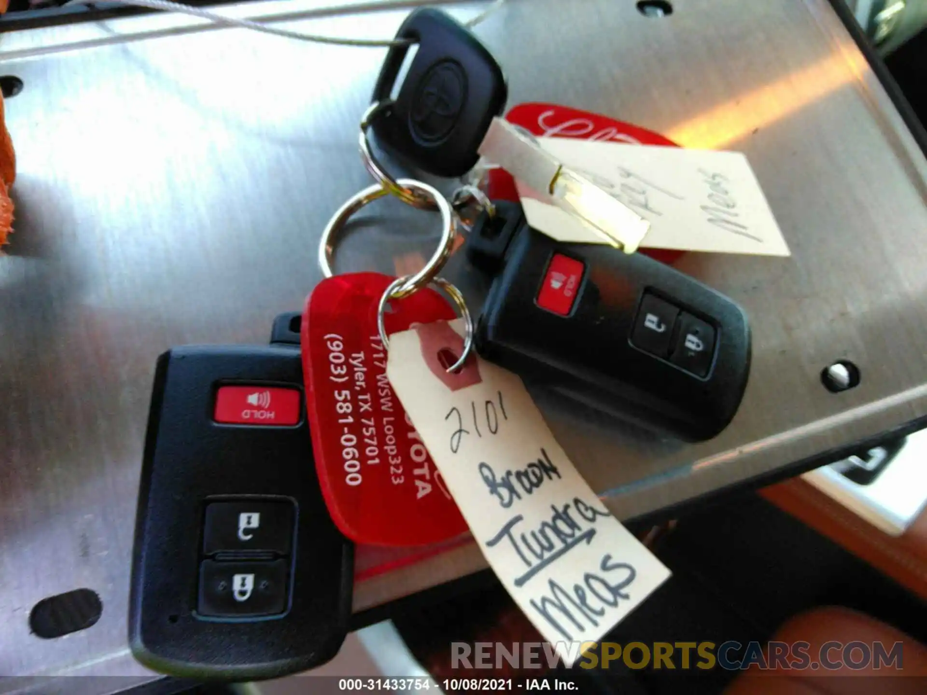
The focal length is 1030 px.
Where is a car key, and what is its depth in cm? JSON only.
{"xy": [234, 523], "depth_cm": 20.1}
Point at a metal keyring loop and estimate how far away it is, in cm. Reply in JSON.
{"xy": [375, 196], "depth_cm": 24.1}
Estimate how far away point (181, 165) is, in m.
0.248
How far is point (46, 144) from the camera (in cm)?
24.7
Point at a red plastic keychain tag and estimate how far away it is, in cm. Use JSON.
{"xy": [370, 417], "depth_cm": 21.4}
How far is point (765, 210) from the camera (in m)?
0.253
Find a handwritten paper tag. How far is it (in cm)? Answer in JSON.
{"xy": [520, 493], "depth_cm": 21.5}
